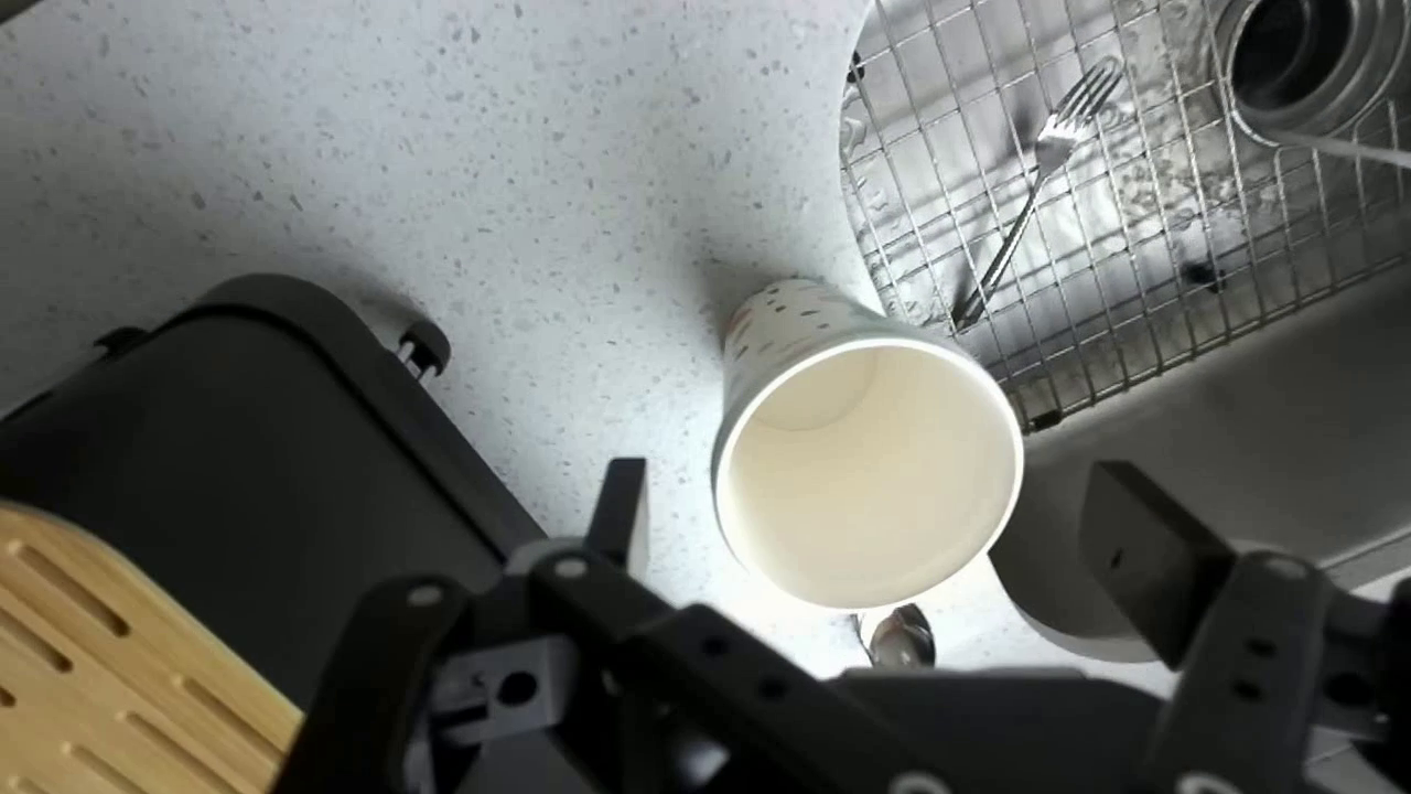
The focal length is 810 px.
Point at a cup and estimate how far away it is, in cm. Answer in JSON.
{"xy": [865, 452], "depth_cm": 31.4}
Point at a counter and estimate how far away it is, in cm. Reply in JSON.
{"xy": [551, 167], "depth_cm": 29.6}
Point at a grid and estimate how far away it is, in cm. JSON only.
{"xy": [1113, 254], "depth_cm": 58.3}
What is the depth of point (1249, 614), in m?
0.099
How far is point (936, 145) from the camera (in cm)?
53.3
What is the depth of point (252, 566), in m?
0.163
